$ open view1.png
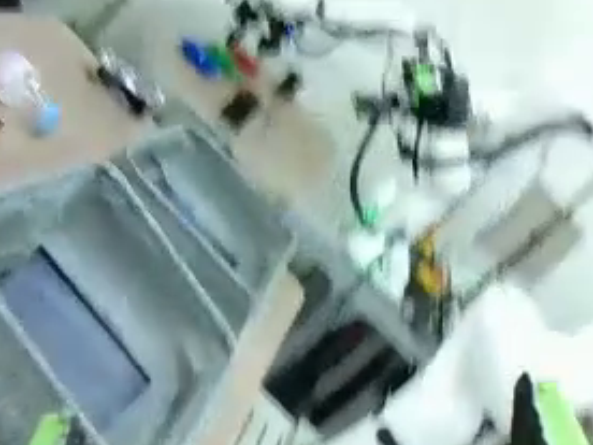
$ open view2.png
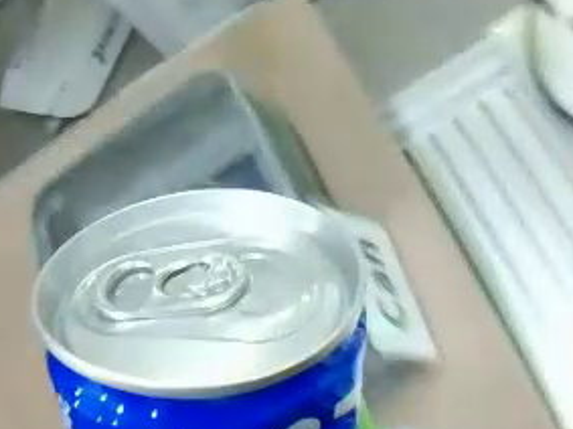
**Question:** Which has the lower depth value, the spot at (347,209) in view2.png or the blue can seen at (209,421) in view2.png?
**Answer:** The blue can seen at (209,421) in view2.png

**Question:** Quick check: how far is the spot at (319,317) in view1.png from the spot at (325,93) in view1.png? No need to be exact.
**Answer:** 4 ft

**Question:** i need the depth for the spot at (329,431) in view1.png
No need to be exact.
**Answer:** 8 ft

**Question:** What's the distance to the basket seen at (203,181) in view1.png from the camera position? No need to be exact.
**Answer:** 3 ft

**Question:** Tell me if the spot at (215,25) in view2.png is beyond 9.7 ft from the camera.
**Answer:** Nope

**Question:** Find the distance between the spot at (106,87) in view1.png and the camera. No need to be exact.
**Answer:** 4 ft

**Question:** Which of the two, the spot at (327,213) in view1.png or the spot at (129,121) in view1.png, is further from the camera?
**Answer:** The spot at (327,213) in view1.png

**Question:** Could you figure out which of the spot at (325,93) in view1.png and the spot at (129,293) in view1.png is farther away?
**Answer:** The spot at (325,93) in view1.png

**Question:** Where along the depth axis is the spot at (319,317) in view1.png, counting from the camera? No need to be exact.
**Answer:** 7 ft

